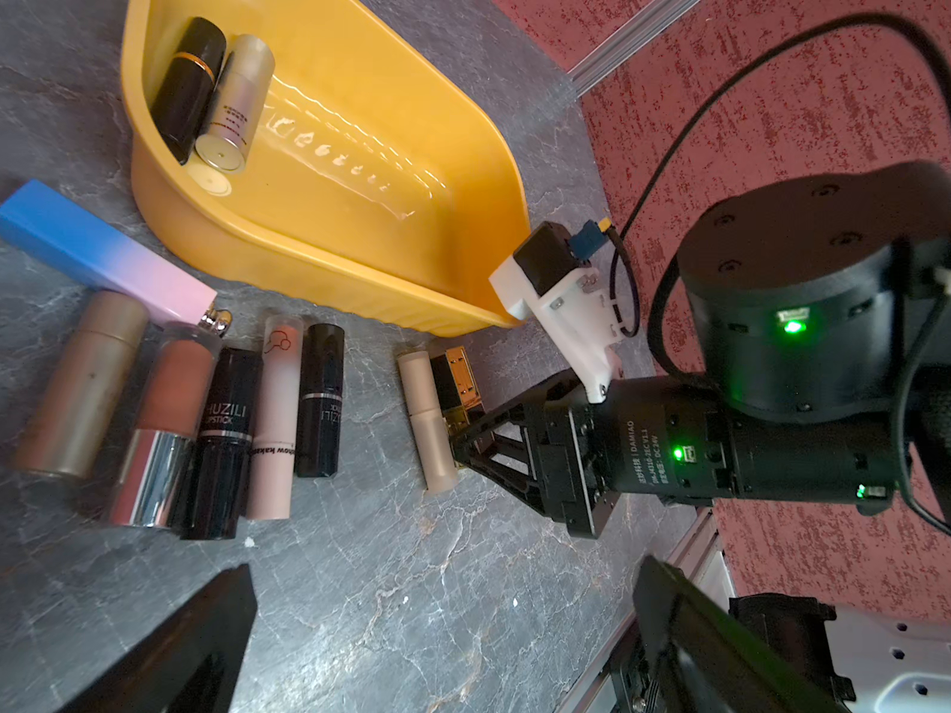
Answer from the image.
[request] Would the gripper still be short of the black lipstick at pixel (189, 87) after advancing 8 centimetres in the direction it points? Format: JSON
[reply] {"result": true}
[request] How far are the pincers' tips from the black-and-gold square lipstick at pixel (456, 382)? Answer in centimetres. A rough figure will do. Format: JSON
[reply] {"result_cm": 18}
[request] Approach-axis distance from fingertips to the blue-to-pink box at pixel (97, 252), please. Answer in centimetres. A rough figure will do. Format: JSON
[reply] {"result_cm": 9}
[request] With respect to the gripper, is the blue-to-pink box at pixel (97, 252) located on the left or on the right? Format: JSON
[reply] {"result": "left"}
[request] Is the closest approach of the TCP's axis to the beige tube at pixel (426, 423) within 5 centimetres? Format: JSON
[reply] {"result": false}
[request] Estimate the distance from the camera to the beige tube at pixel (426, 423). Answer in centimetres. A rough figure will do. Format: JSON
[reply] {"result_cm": 26}
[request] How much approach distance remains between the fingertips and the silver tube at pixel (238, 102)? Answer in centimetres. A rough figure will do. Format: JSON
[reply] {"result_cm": 18}
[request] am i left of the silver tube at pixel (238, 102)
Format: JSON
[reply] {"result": false}
